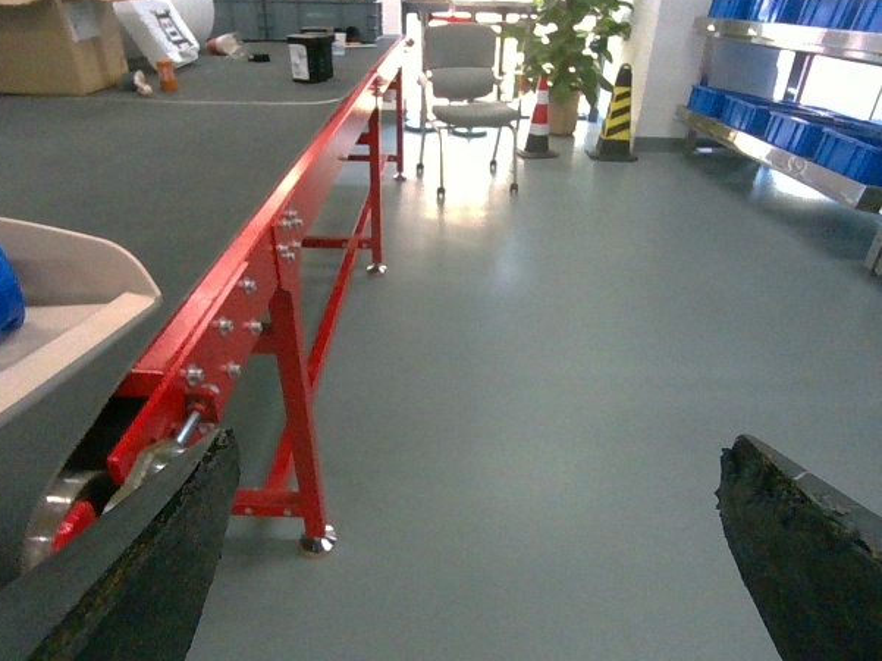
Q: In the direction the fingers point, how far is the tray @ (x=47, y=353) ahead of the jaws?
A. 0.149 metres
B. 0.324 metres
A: A
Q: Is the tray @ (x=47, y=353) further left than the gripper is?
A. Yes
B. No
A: A
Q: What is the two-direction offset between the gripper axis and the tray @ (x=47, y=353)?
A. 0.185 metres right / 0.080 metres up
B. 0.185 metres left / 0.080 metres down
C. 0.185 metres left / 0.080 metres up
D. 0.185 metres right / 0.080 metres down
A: B
